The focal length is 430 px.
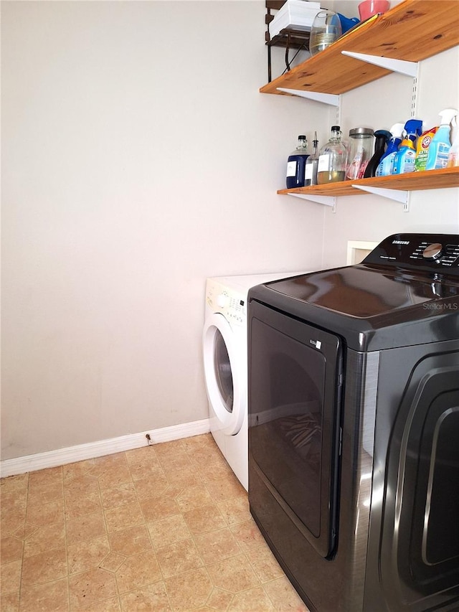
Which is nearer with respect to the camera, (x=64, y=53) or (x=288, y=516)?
(x=288, y=516)

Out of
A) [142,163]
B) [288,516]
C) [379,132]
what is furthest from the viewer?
[142,163]

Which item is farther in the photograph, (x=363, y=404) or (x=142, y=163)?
(x=142, y=163)

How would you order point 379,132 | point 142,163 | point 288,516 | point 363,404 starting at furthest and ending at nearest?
point 142,163 > point 379,132 > point 288,516 > point 363,404

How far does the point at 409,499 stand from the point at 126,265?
5.19 ft

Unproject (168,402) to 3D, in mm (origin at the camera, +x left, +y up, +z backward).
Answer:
(336, -531, -2348)

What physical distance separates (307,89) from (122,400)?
6.06ft

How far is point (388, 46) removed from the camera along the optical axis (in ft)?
5.15

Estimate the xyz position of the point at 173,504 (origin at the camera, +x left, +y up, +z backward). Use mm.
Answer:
(244, -871, -1876)

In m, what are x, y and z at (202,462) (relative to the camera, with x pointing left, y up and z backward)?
(0.14, -0.80, -2.18)

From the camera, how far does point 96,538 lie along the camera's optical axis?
169 centimetres

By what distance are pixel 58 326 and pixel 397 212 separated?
166 cm

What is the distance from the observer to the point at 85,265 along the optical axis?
2061 mm

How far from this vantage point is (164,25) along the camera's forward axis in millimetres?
2000

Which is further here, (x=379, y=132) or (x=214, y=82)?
(x=214, y=82)

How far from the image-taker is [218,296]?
6.67ft

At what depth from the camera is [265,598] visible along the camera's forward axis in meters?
1.42

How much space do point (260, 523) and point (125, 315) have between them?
3.77 feet

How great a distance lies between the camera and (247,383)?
1713 mm

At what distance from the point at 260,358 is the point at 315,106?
1.55 meters

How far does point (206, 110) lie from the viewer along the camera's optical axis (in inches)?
84.3

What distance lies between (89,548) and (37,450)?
0.68 meters

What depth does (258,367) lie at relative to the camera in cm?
156
